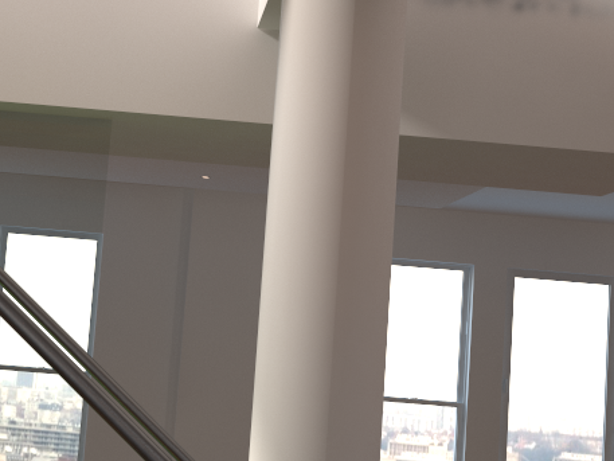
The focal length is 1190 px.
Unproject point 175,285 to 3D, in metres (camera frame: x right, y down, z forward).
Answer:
(-0.93, 0.39, 8.44)

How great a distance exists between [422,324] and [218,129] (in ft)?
16.6

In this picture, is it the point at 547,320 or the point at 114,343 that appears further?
the point at 547,320

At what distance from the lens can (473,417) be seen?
8.65 metres

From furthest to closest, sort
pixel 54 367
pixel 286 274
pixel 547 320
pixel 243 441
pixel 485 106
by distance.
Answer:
pixel 547 320, pixel 243 441, pixel 485 106, pixel 286 274, pixel 54 367

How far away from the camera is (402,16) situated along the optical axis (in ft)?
10.3

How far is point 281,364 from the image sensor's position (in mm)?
2960

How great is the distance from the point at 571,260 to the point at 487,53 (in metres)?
5.16

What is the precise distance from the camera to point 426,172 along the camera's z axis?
15.0ft

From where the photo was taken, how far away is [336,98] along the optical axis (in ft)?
9.86

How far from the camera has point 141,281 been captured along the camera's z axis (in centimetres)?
840

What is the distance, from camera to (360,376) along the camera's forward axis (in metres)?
2.96

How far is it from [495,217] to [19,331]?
7.44 meters

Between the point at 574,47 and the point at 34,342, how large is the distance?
9.14 ft

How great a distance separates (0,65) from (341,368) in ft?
5.13

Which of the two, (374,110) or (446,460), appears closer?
(374,110)

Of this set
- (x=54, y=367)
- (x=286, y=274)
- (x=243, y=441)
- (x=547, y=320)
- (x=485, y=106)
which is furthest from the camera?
(x=547, y=320)

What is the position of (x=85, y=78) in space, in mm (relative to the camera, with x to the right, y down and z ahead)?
(-704, -485, 3742)

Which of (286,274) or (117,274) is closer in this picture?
(286,274)

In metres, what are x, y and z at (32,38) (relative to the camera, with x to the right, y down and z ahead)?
(-0.87, -0.61, 3.73)

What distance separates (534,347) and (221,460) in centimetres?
241

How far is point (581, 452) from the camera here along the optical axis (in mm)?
8811

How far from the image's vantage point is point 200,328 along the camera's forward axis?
8.31 metres
